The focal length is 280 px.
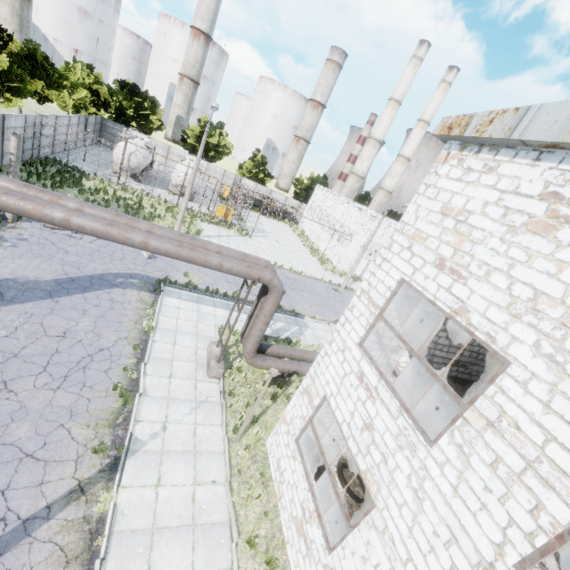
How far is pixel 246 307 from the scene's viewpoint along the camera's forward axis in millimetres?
18609

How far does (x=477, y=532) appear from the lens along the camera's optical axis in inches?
166

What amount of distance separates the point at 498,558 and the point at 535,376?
2569mm

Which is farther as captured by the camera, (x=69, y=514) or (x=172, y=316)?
(x=172, y=316)

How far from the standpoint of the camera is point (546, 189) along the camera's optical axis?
4.57m

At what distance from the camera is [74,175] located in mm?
25062

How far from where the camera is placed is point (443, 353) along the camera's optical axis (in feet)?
33.3

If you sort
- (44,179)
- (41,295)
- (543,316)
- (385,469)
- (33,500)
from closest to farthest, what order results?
(543,316), (385,469), (33,500), (41,295), (44,179)

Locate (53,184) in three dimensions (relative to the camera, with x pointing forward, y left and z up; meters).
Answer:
(21.70, 17.60, 7.63)

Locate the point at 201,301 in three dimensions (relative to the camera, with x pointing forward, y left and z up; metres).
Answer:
(17.03, 4.98, -0.98)

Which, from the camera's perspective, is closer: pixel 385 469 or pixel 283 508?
pixel 385 469

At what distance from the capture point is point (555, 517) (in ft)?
11.7

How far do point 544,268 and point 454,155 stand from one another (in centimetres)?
331

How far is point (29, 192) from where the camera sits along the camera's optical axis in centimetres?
833

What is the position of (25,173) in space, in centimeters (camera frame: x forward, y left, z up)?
(2216, 2018, 869)

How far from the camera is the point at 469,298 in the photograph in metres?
5.21

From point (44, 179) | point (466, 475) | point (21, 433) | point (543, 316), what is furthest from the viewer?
point (44, 179)

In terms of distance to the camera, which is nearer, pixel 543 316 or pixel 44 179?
pixel 543 316

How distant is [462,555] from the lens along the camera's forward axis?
14.2ft

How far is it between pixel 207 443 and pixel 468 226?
9870mm

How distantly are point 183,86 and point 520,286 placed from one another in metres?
95.3

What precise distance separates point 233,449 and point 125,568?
3.98 m

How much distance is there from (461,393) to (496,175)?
799cm
